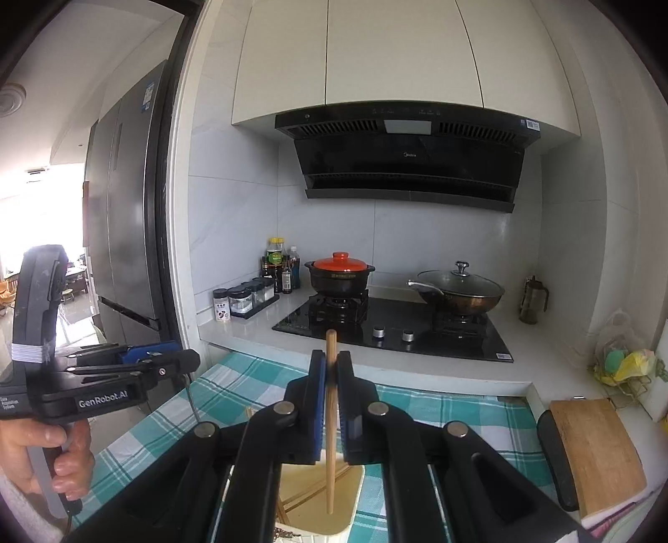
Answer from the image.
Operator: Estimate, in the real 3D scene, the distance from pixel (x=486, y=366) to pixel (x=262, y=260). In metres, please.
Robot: Approx. 0.985 metres.
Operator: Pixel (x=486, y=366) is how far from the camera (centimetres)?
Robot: Approx. 57.5 centimetres.
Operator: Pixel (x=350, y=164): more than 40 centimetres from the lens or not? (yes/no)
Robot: Yes.
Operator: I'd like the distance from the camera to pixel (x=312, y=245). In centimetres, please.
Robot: Approx. 121.3 centimetres.
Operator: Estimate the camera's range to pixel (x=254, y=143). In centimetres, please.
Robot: Approx. 94.6 centimetres.
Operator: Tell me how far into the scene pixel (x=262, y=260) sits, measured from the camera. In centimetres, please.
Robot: Approx. 114.4 centimetres.
